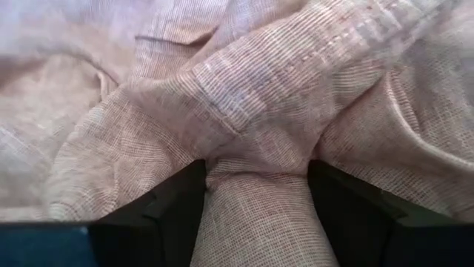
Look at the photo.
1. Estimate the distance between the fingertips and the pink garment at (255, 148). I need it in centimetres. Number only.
2.3
